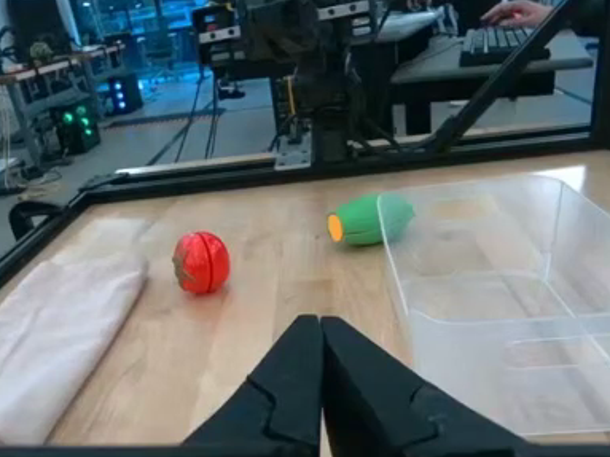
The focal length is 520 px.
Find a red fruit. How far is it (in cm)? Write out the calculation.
Location: (201, 261)
Edge pixels: (197, 233), (207, 293)
Span in the image = √((207 − 197)² + (293 − 233)²) = 61 px
True span ≈ 5.3 cm
Depth = focal length × true span ÷ span in the image = 520 × 5.3 ÷ 61 = 45.2 cm
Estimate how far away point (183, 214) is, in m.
0.659
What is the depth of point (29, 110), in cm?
412.2
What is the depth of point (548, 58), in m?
0.907
